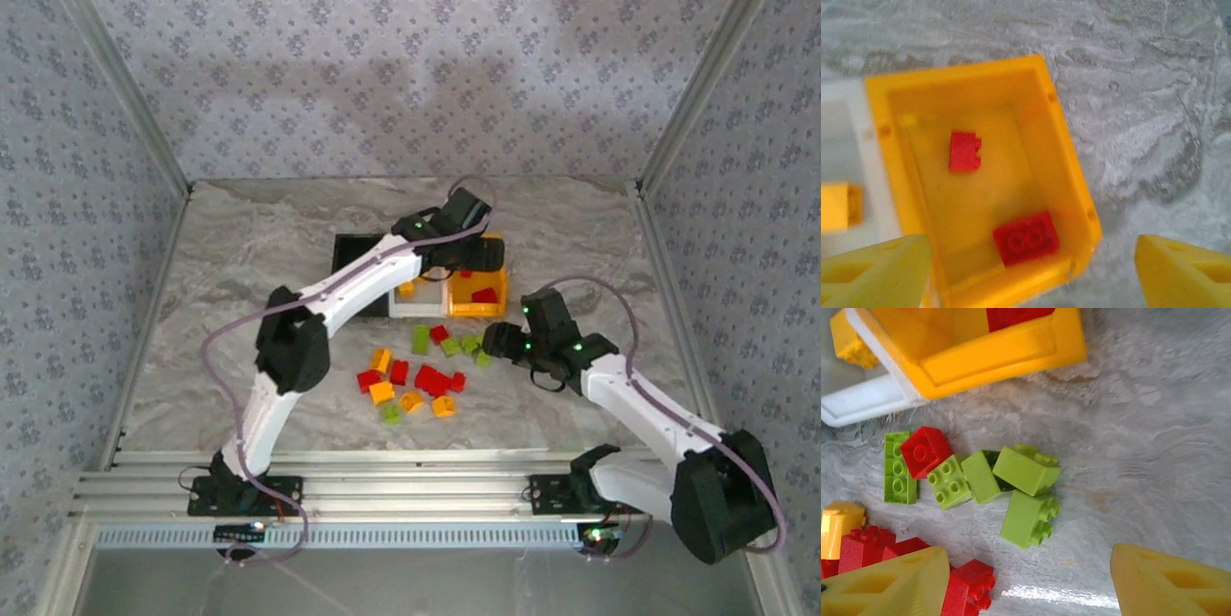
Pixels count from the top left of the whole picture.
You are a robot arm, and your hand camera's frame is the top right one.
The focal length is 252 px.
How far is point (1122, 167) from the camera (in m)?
0.28
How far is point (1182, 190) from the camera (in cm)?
30.2
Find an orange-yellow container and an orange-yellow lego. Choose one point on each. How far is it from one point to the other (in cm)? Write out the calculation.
Orange-yellow container: at (1060, 173), depth ~ 19.0 cm
Orange-yellow lego: at (841, 205), depth ~ 17.2 cm
Gap across the image ~ 15.5 cm
Depth gap = 19.0 - 17.2 = 1.8 cm
Total distance = sqrt(gap across the image**2 + depth gap**2) = sqrt(15.5**2 + 1.8**2) = 15.6 cm
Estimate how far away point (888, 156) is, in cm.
14.4
